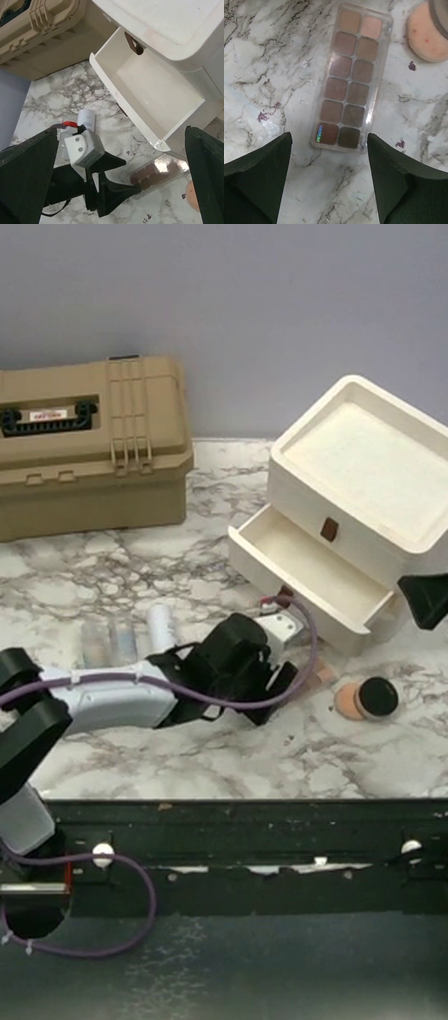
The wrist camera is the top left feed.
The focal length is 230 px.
<question>left/right distance from the fingertips to the palette located at (161, 173)</question>
<answer>Right: 6.5 centimeters</answer>
<question>Depth reading at the palette located at (161, 173)?</question>
<answer>43.9 centimeters</answer>
